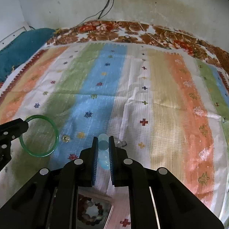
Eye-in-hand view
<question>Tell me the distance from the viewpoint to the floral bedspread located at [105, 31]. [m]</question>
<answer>0.616</answer>
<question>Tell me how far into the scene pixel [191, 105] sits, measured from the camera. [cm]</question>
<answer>29.2</answer>
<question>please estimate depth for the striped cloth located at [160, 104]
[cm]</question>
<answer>29.1</answer>
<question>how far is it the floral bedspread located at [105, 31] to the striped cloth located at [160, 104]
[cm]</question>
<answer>65.6</answer>
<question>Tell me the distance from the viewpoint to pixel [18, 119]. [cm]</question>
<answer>12.7</answer>
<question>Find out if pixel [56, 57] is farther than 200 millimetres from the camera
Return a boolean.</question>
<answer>true</answer>
